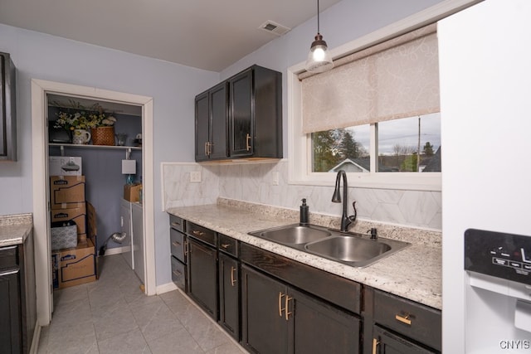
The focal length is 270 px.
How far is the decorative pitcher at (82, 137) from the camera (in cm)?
352.9
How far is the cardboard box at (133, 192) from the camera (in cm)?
336.9
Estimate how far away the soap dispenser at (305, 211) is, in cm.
202.3
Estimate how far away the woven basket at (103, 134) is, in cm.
367.8
